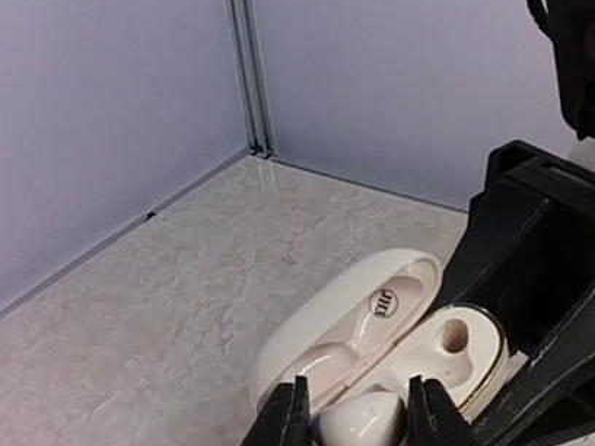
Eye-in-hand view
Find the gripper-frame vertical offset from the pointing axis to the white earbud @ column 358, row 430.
0.3 cm down.
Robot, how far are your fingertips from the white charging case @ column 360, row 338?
Distance is 1.7 cm.
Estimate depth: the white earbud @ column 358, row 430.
Its depth is about 9.1 cm.
